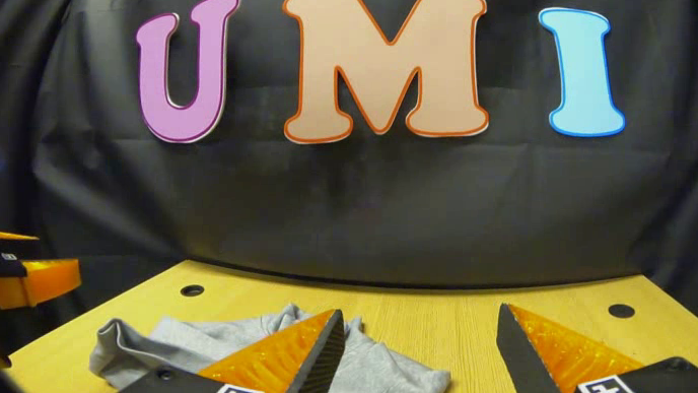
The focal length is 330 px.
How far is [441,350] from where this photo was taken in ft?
1.429

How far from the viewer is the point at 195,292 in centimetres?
64.3

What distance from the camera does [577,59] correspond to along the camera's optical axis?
46.1 cm

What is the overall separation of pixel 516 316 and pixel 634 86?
0.680 meters

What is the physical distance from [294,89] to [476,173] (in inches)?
14.26

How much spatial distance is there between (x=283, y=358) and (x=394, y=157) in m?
0.479

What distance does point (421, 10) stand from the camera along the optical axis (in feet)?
1.587

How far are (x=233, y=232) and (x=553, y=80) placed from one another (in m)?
0.722

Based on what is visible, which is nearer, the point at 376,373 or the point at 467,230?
the point at 376,373

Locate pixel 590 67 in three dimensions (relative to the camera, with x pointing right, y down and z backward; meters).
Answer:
(0.460, -0.286, -0.458)

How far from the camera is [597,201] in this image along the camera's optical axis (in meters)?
0.479

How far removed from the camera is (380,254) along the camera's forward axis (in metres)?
0.600

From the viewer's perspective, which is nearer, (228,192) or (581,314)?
(581,314)

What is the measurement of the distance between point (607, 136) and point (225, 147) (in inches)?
28.93

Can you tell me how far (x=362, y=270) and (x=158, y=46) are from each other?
680 millimetres

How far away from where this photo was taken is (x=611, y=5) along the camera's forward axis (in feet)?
1.387

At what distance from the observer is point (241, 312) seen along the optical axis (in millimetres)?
579

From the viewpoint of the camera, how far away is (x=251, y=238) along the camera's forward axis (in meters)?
0.655

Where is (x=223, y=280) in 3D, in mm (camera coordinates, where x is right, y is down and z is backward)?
(-302, 223, -708)

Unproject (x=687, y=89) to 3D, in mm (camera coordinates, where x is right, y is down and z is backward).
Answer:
(763, -273, -398)

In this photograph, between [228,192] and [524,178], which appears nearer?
[524,178]
